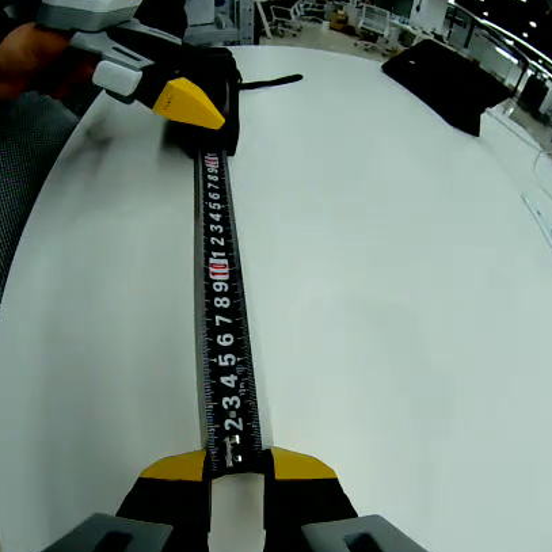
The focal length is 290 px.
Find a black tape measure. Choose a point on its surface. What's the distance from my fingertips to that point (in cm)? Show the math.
Where the fingertips would meet: pixel (246, 439), depth ≈ 12.5 cm
Black tape measure: pixel (225, 343), depth ≈ 12.7 cm
Ahead = object depth − fingertip depth = 12.7 − 12.5 = 0.2 cm
Right of the fingertips ≈ -0.9 cm
Down from the fingertips ≈ -4.6 cm
Total distance = √(ahead² + right² + down²) = √(0.2² + (-0.9)² + (-4.6)²) = 4.7 cm
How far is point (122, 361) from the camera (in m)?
0.14
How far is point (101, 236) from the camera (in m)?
0.18
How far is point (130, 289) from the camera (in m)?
0.16
